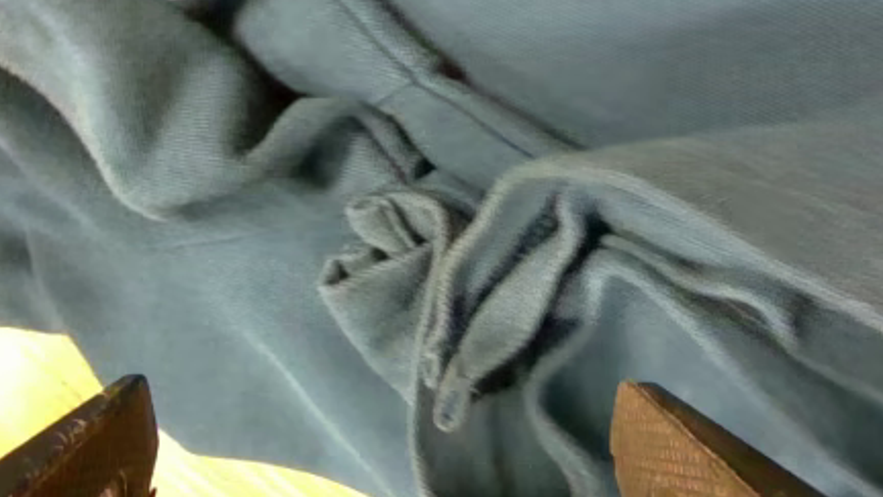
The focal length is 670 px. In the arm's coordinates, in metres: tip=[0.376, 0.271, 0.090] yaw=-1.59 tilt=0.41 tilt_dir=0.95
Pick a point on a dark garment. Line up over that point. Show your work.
Dark garment: pixel (620, 46)
Where the gripper would land: (487, 274)
Error right in the image ≈ 0.024 m
Error up in the image ≈ 0.050 m
Image right, in the arm's axes = (cos(yaw), sin(yaw)) = (cos(-1.59), sin(-1.59)) = (-0.019, -1.000)
Image up, in the arm's axes = (-sin(yaw), cos(yaw)) = (1.000, -0.019)
Move = error right × image right + error up × image up = 0.024 × (-0.019, -1.000) + 0.050 × (1.000, -0.019) = (0.050, -0.025) m
Target = tip + move = (0.376, 0.271) + (0.050, -0.025) = (0.426, 0.246) m
Length of the move = √(0.050² + (-0.025)²) = 0.056 m
Lined up before the move (within 0.02 m)? 0.056 ≥ 0.02, so no
